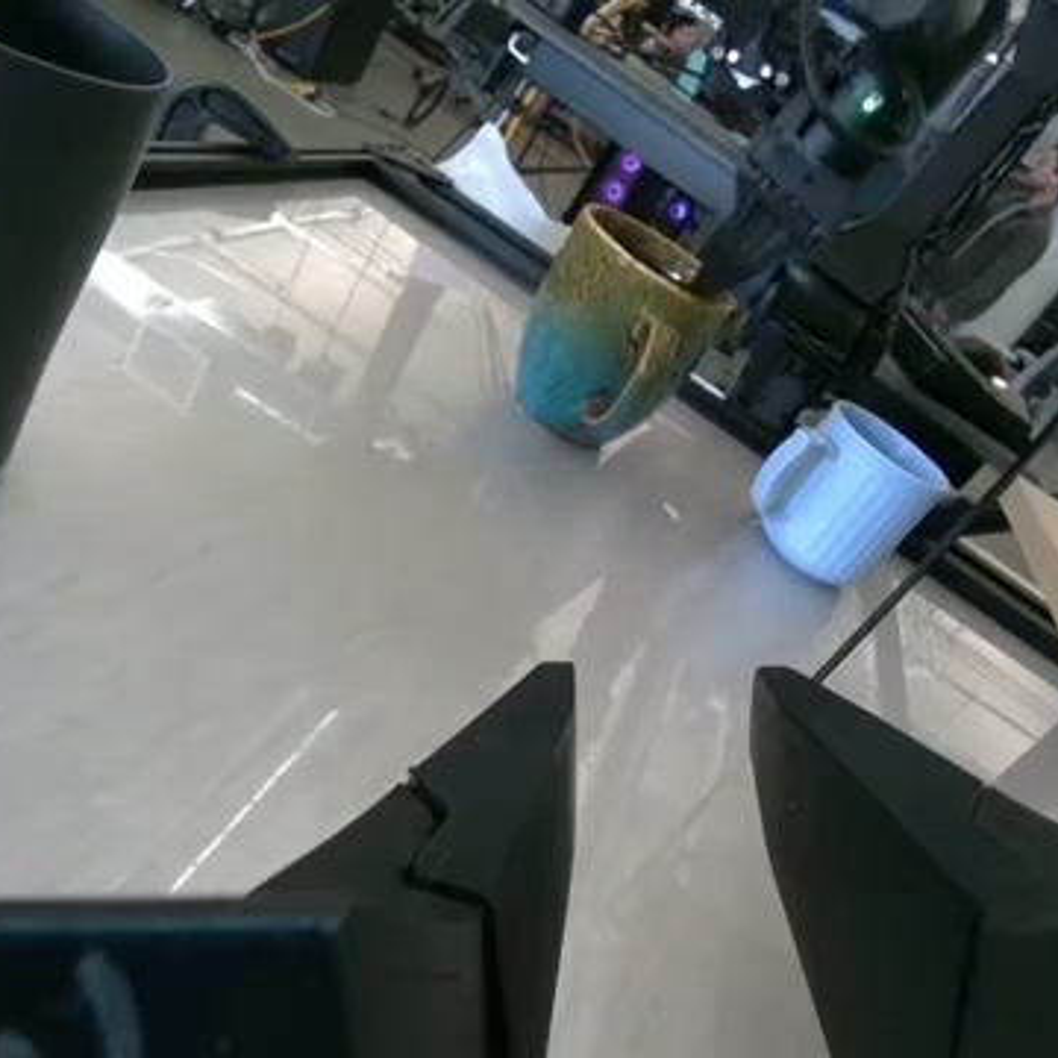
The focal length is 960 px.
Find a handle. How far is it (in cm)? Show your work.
Pixel: (803, 451)
Endpoints: (758, 510), (818, 433)
Size in the image = √((818 - 758)² + (510 - 433)²) = 98 px
Physical size ≈ 6.0 cm
Distance from the camera = focal length · physical size / size in the image = 960 · 6.0 / 98 = 58.8 cm
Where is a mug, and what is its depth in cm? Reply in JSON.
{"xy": [621, 327], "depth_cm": 50.4}
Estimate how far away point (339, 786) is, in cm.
28.1
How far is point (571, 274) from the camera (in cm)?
51.1
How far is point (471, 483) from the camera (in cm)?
46.1
